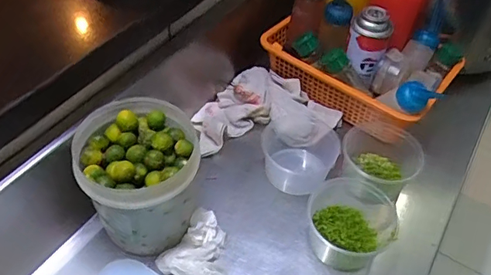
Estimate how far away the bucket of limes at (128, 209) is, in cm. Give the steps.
Endpoints: (135, 97), (135, 254)
Physical span ≈ 19.7 cm
Span in pixels = 254 − 97 = 157 px
Focal length ≈ 450 px
Depth = focal length × physical span / span in pixels = 450 × 19.7 / 157 = 56.5 cm
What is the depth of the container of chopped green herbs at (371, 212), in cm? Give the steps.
Endpoints: (351, 177), (351, 271)
Physical span ≈ 12.7 cm
Span in pixels = 271 − 177 = 94 px
Depth = focal length × physical span / span in pixels = 450 × 12.7 / 94 = 60.8 cm
